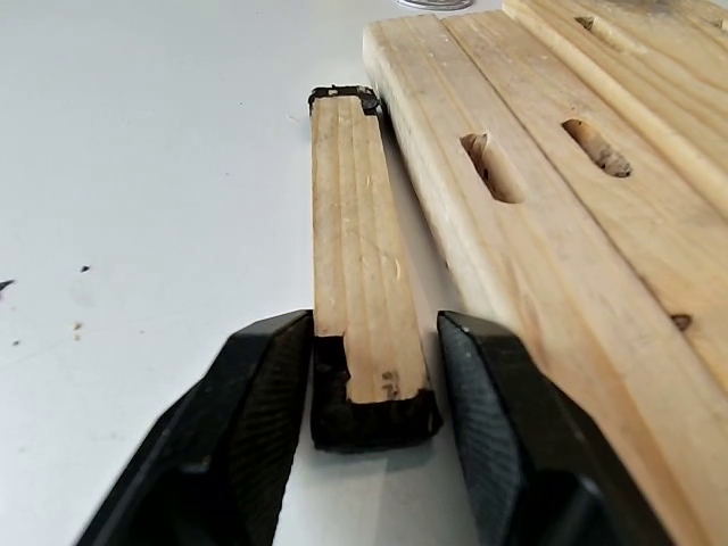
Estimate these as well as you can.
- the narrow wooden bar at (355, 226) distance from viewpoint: 109 millimeters
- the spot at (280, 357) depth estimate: 73 millimeters
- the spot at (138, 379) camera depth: 89 millimeters
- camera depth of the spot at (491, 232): 94 millimeters
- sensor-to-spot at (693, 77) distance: 130 millimeters
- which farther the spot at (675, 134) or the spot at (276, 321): the spot at (675, 134)
